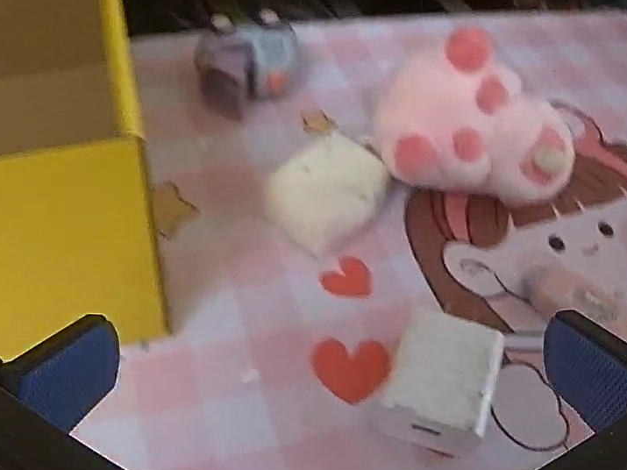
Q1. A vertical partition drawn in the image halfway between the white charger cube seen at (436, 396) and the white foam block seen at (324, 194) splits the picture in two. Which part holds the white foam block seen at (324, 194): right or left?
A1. Left

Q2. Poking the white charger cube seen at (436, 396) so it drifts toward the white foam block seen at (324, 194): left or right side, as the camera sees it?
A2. Right

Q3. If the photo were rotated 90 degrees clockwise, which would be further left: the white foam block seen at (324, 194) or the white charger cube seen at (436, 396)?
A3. The white charger cube

